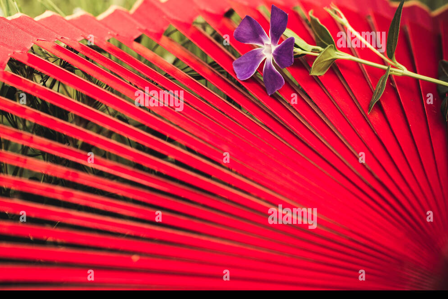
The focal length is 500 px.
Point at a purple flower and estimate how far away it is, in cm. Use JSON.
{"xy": [265, 49], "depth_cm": 21.5}
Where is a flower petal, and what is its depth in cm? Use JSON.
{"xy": [277, 24], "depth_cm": 21.1}
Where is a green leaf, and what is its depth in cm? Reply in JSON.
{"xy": [394, 32], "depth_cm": 20.3}
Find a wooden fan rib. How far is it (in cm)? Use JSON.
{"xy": [142, 230], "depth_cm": 17.7}
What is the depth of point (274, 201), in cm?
18.9
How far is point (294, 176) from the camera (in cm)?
19.6
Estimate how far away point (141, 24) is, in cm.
24.6
